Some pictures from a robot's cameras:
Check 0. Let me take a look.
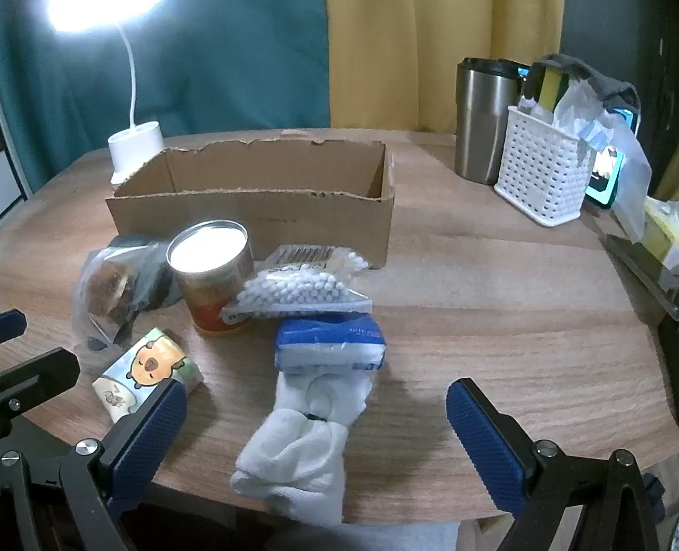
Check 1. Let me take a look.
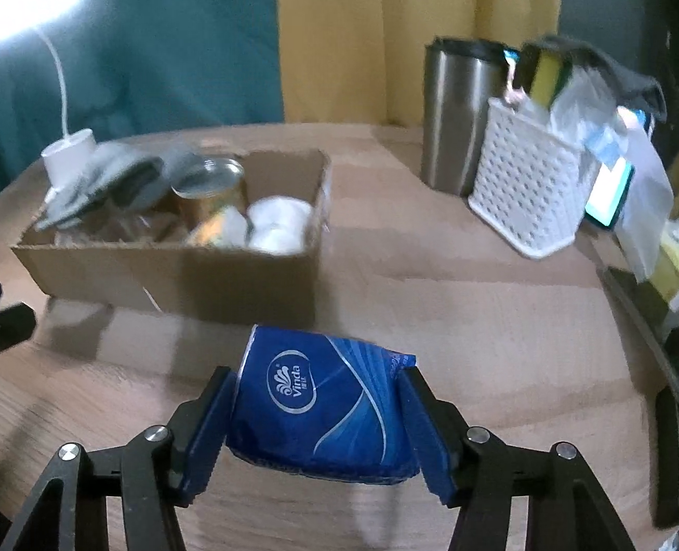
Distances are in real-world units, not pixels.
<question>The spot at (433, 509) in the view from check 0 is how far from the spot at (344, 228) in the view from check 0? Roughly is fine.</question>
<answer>20 centimeters</answer>
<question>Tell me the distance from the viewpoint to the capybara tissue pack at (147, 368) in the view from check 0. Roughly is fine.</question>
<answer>16 centimeters</answer>
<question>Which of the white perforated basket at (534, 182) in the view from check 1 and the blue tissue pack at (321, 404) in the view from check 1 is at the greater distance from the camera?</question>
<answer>The white perforated basket</answer>
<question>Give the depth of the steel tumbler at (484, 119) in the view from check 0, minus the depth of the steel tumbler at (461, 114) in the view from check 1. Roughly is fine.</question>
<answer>7 centimeters</answer>
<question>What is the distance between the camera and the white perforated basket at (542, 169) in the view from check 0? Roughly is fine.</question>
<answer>29 centimeters</answer>
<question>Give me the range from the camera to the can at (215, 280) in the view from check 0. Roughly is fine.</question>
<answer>18 centimeters</answer>
